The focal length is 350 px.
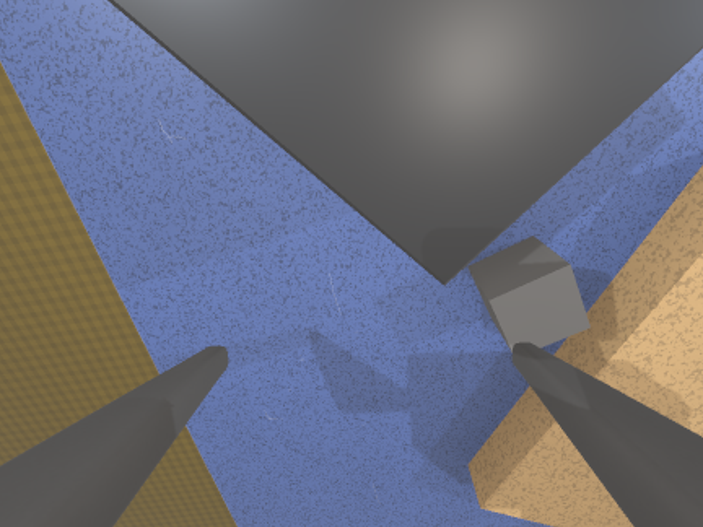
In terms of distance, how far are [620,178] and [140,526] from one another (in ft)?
7.258

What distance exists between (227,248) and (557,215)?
14.5 cm

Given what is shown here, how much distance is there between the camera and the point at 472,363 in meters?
0.180

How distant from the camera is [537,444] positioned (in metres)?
0.165

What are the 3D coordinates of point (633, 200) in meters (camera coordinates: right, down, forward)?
(0.120, -0.026, 0.143)

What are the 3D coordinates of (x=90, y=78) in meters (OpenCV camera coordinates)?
(-0.093, -0.066, 0.134)

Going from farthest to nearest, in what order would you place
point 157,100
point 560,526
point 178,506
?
point 178,506
point 560,526
point 157,100

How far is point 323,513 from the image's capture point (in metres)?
0.235

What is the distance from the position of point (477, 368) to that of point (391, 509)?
5.08 inches

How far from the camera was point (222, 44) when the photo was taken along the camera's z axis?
0.183 ft

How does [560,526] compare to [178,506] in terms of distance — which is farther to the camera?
[178,506]

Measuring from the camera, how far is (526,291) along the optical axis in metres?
0.127

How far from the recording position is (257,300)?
0.169 metres

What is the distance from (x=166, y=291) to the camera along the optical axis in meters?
0.169

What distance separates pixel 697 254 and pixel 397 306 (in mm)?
119

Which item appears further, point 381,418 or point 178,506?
point 178,506

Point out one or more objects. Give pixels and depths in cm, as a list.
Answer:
- block (531,293): 12.7 cm
- box (669,347): 13.9 cm

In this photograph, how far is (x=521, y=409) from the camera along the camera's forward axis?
0.183m
